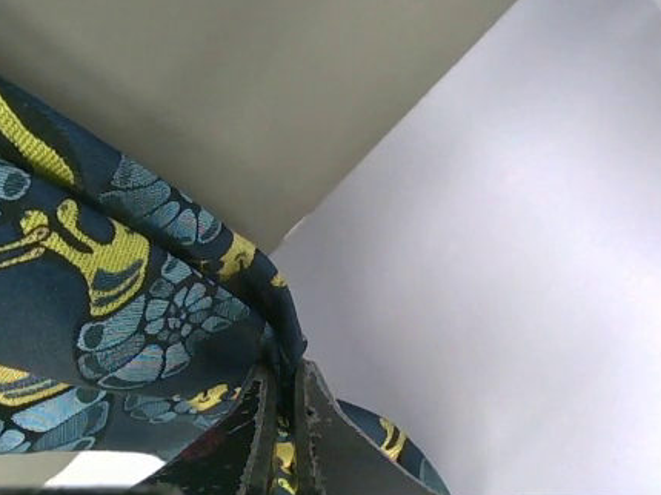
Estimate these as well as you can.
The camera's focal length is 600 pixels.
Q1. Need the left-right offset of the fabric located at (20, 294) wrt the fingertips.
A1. 44 mm to the left

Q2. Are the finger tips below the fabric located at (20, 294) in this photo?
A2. yes

